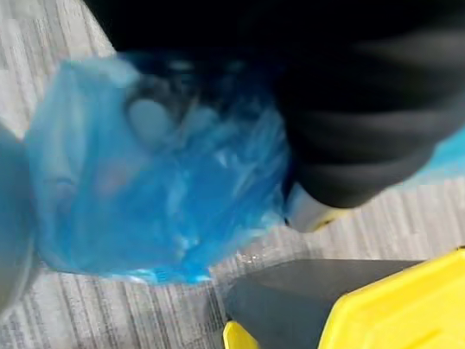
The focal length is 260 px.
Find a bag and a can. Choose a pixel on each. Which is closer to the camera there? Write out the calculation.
Bag: pixel (150, 191), depth ≈ 7.9 cm
Can: pixel (376, 337), depth ≈ 27.0 cm
Comparison: 7.9 < 27.0
Closer to the camera: bag
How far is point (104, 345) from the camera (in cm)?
52.0
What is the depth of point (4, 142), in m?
0.077
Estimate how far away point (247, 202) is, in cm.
8.6
